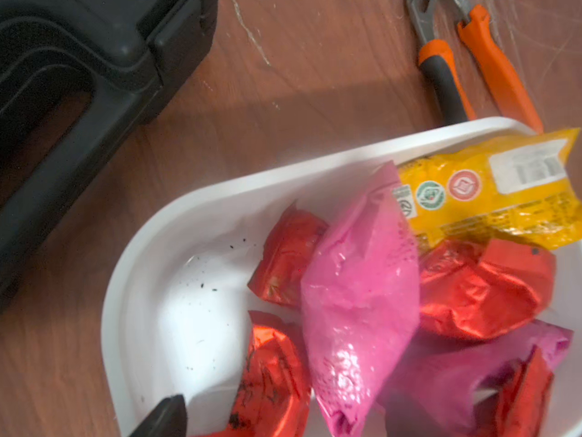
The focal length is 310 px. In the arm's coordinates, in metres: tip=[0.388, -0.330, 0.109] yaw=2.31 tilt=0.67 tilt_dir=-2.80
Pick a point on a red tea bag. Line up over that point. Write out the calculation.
Red tea bag: at (259, 389)
Where the gripper would land: (252, 353)
Error right in the picture ≈ 0.004 m
Error up in the picture ≈ -0.015 m
Picture right, in the arm's axes = (cos(yaw), sin(yaw)) = (cos(2.31), sin(2.31)) = (-0.674, 0.739)
Picture up, in the arm's axes = (-sin(yaw), cos(yaw)) = (-0.739, -0.674)
Move = error right × picture right + error up × picture up = 0.004 × (-0.674, 0.739) + (-0.015) × (-0.739, -0.674) = (0.008, 0.013) m
Goal = tip + move = (0.388, -0.330) + (0.008, 0.013) = (0.396, -0.317) m
Distance to move = √(0.008² + 0.013²) = 0.015 m
Lined up to begin with (within 0.02 m)? 0.015 < 0.02, so yes
